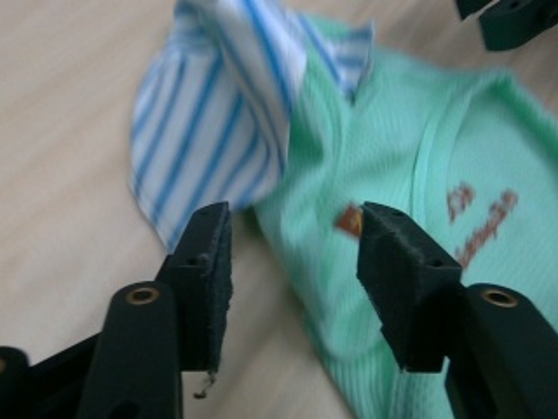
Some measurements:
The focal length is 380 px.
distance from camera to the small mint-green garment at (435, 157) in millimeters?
180 mm
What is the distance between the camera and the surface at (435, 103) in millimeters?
192 mm
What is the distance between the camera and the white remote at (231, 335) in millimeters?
I don't see a white remote.
